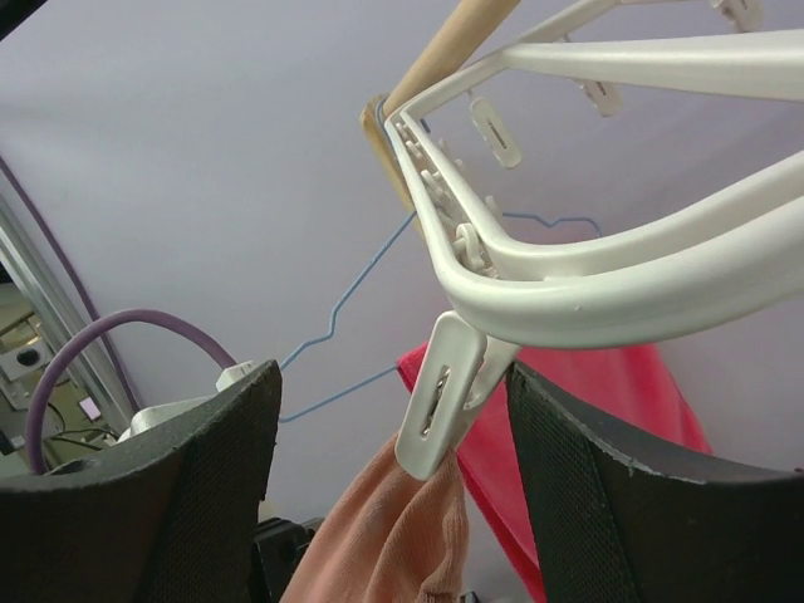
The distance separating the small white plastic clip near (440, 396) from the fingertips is 1.6 centimetres.
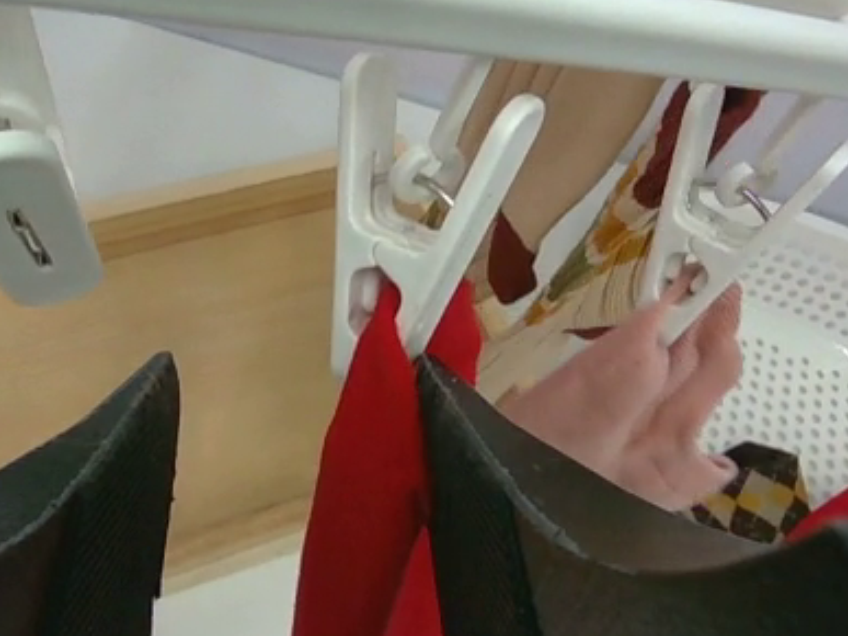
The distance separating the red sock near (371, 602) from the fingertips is 4.0 centimetres.
